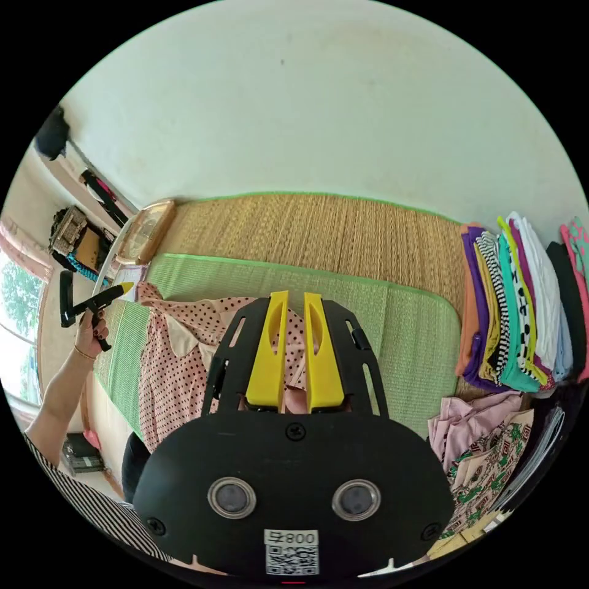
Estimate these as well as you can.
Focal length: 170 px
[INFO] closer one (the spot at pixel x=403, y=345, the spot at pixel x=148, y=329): the spot at pixel x=403, y=345
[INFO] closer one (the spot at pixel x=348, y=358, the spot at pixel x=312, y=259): the spot at pixel x=348, y=358
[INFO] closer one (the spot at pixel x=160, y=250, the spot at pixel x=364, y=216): the spot at pixel x=364, y=216
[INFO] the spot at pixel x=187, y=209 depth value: 60.3 cm
